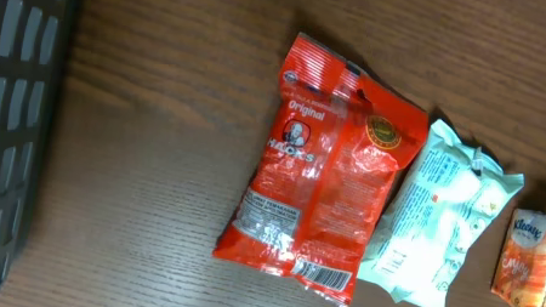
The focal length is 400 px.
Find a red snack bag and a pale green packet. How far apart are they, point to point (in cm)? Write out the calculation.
Red snack bag: pixel (348, 134), depth ~ 26.0 cm
Pale green packet: pixel (450, 200), depth ~ 28.4 cm
Offset in the image plane ~ 8.9 cm
Depth offset = 28.4 - 26.0 = 2.4 cm
Distance = sqrt(offset in the image plane**2 + depth offset**2) = sqrt(8.9**2 + 2.4**2) = 9.2 cm
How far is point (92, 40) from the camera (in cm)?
26.6
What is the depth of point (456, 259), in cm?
29.5
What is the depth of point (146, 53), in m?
0.271
